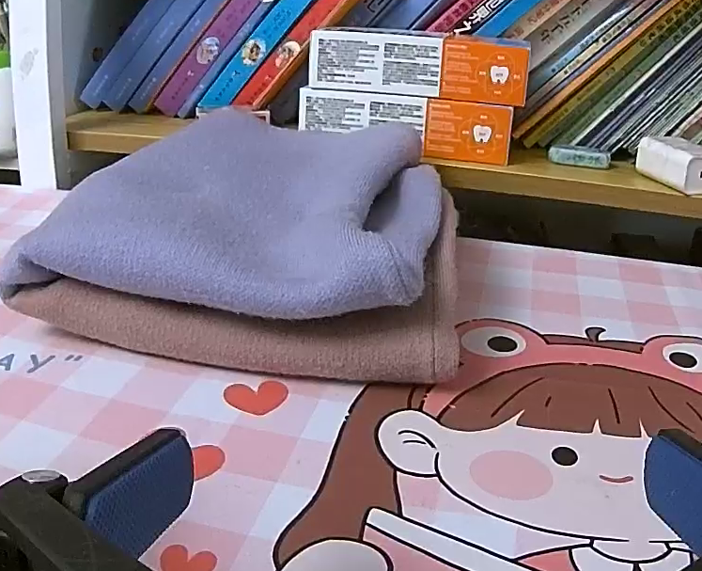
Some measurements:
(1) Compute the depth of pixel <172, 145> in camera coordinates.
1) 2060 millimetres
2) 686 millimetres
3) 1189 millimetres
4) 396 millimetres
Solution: 4
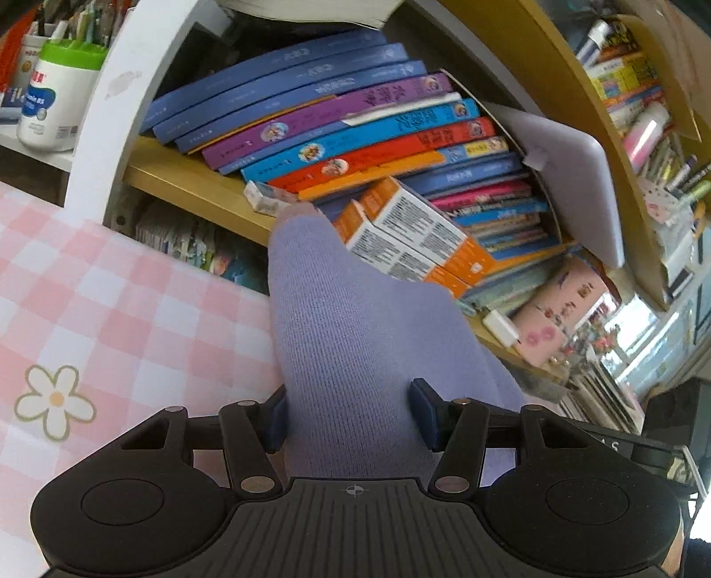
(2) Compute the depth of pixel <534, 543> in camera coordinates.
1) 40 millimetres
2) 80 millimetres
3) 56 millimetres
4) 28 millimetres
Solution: 1
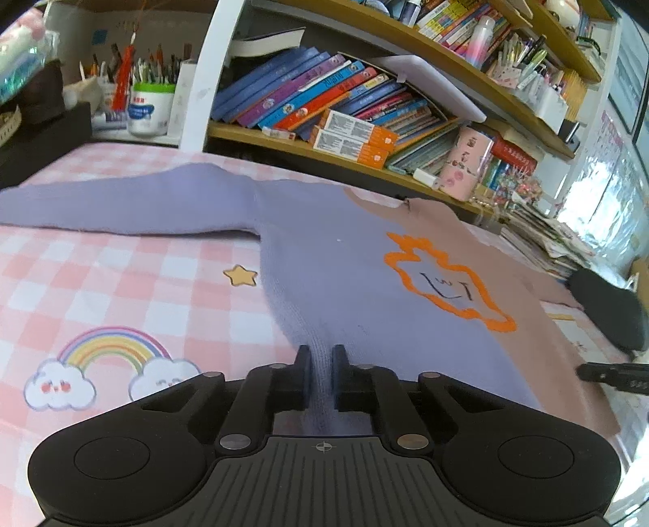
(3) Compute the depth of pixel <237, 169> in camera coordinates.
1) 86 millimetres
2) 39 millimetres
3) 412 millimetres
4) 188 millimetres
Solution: 3
